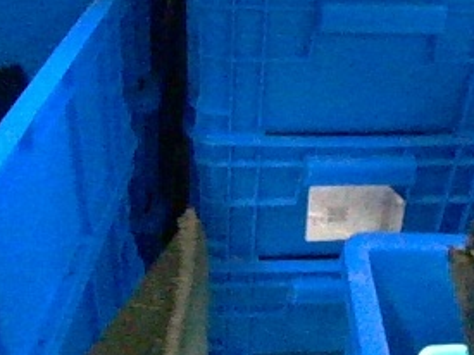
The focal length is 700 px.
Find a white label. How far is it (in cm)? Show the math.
Location: (342, 211)
Edge pixels: (307, 213), (402, 213)
Span in pixels = 402 − 307 = 95 px
Real span ≈ 9.4 cm
Distance from the camera = focal length × real span ÷ span in pixels = 700 × 9.4 ÷ 95 = 69.3 cm
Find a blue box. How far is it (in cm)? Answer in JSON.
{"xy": [252, 181], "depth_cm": 64.3}
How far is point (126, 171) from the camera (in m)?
0.584
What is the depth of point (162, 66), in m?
0.702
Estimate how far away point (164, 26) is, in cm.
70.1
